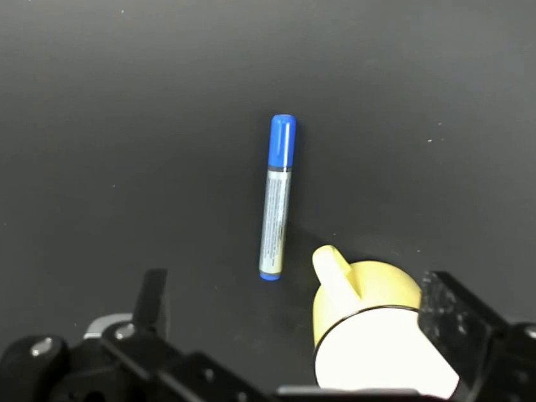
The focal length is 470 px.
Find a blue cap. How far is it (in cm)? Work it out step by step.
Location: (282, 128)
Edge pixels: (279, 167), (284, 114)
Apparent size = sqrt((284 - 279)^2 + (167 - 114)^2) = 53 px
Real size: about 3.8 cm
Depth = focal length * real size / apparent size = 470 * 3.8 / 53 = 33.7 cm
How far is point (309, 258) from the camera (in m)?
0.381
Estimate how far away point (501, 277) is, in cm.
36.3
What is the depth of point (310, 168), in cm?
35.6
